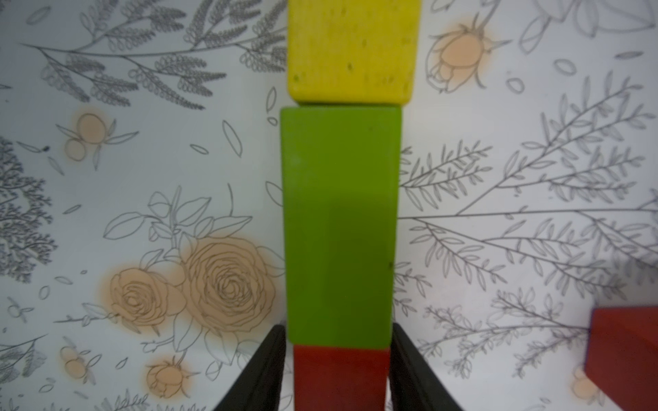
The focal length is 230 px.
[request] The gripper needs to line up with the yellow block near [351, 49]; what side-to-side move does that take (cm)?
[reply] Right: 0.4 centimeters.
[request] distance from fingertips to the red block near [340, 377] (cm)?
[reply] 2.2 centimeters.
[request] Where do I need to move, side to side and up and down, to be pointing at the green block near [340, 227] (cm)?
[reply] Right: 0.2 centimeters; up: 5.6 centimeters.
